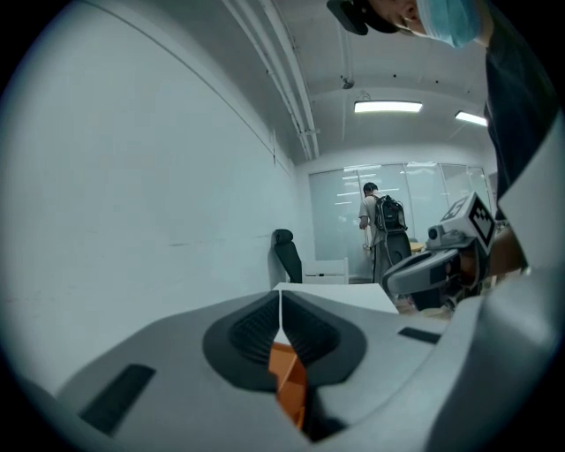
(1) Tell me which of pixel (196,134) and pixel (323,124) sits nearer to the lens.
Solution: pixel (196,134)
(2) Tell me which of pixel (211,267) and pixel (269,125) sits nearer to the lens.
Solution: pixel (211,267)
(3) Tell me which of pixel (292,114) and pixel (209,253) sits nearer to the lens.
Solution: pixel (209,253)
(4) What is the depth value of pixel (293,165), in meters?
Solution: 2.77
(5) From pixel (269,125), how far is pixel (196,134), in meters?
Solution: 1.46
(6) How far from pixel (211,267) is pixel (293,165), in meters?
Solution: 2.71
